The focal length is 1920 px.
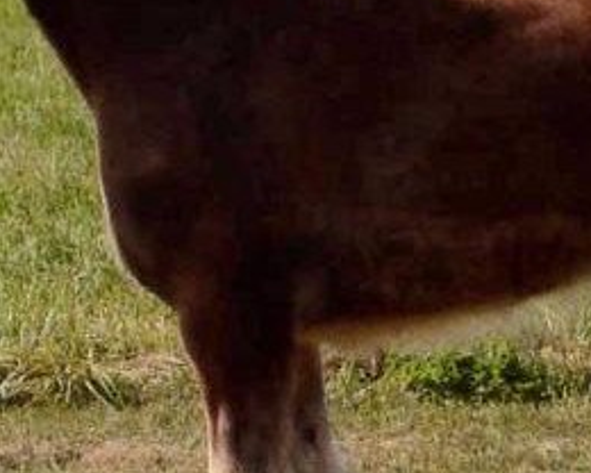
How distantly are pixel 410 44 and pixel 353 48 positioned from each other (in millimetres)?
130

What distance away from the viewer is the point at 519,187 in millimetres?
4307

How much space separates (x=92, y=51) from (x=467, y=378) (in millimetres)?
3478

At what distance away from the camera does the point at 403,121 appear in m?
4.32

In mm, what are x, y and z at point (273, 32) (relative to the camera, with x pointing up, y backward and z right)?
(464, -4380, -49)

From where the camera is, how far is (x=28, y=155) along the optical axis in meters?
12.9

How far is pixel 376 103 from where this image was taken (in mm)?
4323

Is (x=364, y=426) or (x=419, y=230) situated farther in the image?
(x=364, y=426)

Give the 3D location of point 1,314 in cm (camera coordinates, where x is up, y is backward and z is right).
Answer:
(-35, -862, -130)

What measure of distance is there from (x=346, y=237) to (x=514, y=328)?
2.09 ft

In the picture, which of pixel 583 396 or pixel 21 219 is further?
pixel 21 219

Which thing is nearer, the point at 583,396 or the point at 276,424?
the point at 276,424

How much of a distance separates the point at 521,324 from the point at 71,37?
1.29 meters

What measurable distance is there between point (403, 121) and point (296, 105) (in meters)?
0.24

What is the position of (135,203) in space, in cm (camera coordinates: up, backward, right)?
(7, -433, -36)

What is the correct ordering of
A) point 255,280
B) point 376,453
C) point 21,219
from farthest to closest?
point 21,219 > point 376,453 > point 255,280

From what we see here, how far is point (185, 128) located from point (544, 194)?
2.69ft

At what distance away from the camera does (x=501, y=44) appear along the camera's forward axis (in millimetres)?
4338

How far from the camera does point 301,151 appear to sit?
430cm

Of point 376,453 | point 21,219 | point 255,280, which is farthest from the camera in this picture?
point 21,219

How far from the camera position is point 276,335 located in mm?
4300

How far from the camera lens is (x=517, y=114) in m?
4.29

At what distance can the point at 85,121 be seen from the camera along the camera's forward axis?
1473 cm
